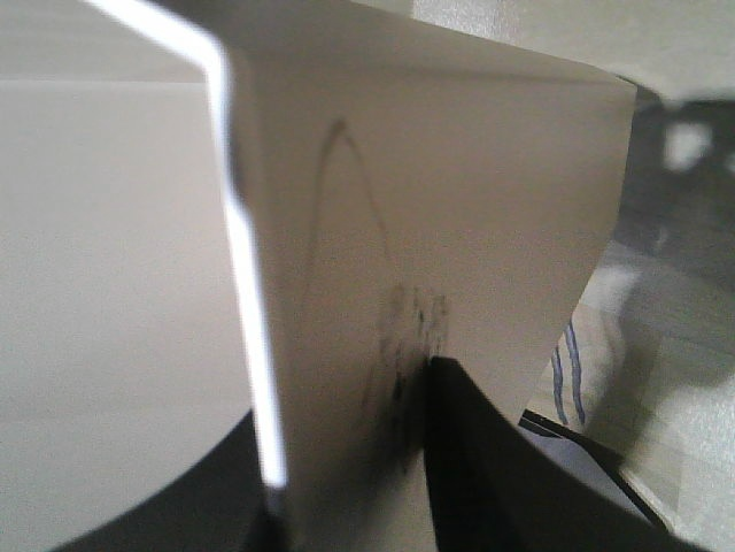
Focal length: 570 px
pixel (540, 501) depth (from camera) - 68mm
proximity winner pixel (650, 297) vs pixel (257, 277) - Pixel (257, 277)
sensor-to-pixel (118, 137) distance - 364mm
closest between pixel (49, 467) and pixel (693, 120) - Pixel (49, 467)
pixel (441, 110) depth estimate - 104mm
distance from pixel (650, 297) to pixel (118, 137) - 588mm
